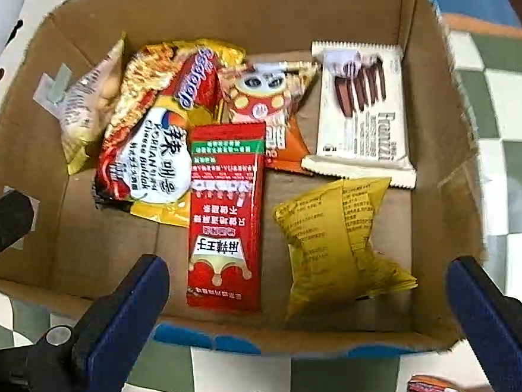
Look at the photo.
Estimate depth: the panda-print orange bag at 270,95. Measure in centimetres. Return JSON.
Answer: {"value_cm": 28.1}
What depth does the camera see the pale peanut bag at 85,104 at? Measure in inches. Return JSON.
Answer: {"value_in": 11.8}
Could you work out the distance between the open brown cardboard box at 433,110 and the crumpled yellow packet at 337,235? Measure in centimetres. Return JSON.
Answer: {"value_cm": 10.0}
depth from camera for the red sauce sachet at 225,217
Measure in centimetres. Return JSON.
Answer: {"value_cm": 26.2}
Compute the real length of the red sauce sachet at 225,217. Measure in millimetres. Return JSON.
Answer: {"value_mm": 142}
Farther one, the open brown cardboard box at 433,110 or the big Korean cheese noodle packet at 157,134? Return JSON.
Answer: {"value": "big Korean cheese noodle packet"}
